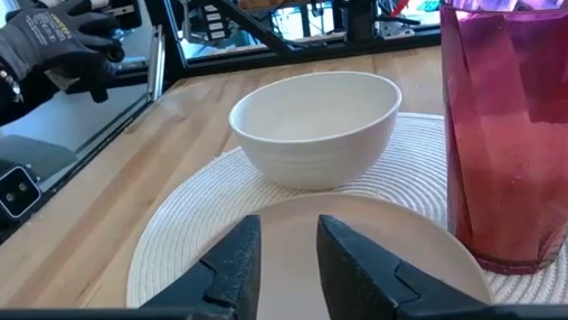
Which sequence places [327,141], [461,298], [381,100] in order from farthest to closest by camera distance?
[381,100]
[327,141]
[461,298]

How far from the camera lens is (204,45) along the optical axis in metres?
0.704

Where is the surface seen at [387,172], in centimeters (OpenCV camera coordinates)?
(9.7, 1.2, 35.3)

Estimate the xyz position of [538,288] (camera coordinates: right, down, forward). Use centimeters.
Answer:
(15.4, 7.8, 22.7)

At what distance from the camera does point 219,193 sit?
35.9cm

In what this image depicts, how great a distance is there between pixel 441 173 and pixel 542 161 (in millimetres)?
156

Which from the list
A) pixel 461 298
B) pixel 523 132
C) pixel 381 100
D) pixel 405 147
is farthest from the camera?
pixel 405 147

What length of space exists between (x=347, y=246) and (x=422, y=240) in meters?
0.191

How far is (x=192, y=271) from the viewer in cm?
7.0

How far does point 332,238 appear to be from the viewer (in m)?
0.091

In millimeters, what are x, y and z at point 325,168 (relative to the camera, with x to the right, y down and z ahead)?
(32, 7, 285)

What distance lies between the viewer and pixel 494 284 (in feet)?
0.761

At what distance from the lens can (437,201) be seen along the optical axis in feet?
1.001

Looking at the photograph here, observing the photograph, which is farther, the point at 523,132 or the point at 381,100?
the point at 381,100

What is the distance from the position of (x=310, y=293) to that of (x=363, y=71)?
42.7cm

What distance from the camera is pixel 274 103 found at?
1.237 ft

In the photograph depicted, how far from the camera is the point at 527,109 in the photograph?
0.172 meters

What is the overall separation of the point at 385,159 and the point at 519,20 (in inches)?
9.02

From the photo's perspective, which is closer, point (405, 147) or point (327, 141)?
point (327, 141)

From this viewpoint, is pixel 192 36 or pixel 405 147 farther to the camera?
pixel 192 36

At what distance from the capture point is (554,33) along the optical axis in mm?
150

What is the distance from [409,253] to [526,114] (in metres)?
0.119

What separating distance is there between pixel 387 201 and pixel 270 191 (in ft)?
0.374
